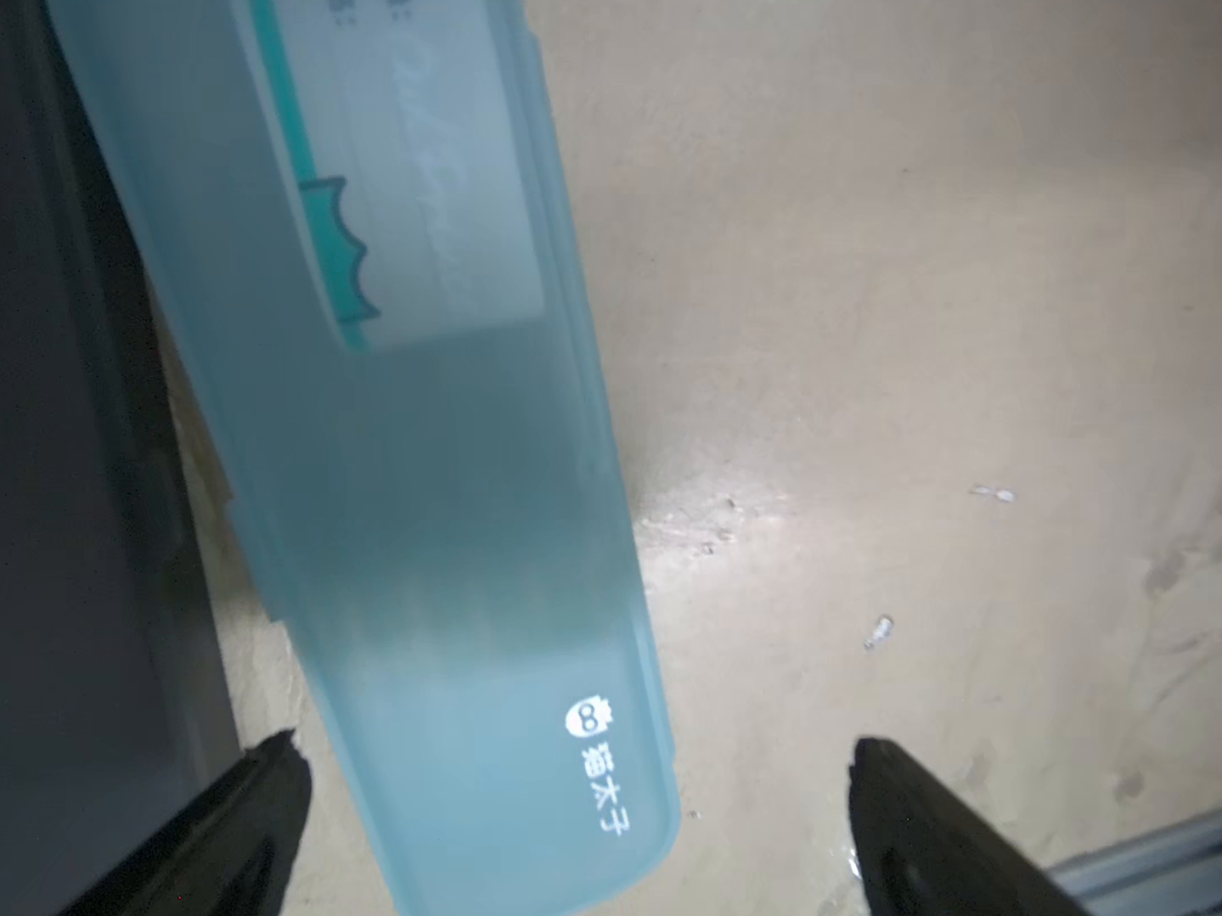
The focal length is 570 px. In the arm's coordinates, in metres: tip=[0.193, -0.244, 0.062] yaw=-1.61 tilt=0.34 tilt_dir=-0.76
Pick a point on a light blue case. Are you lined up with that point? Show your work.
Light blue case: pixel (318, 95)
Going straight down, the gripper lands at: (551, 652)
Offset right in the picture ≈ -0.038 m
Offset up in the picture ≈ 0.104 m
Picture right, in the arm's axes = (cos(yaw), sin(yaw)) = (cos(-1.61), sin(-1.61)) = (-0.039, -0.999)
Picture up, in the arm's axes = (-sin(yaw), cos(yaw)) = (0.999, -0.039)
Move = offset right × picture right + offset up × picture up = -0.038 × (-0.039, -0.999) + 0.104 × (0.999, -0.039) = (0.105, 0.034) m
New position = tip + move = (0.193, -0.244) + (0.105, 0.034) = (0.298, -0.210) m
Length of the move = √(0.105² + 0.034²) = 0.110 m
Lined up (within 0.02 m)? 0.110 ≥ 0.02, so no
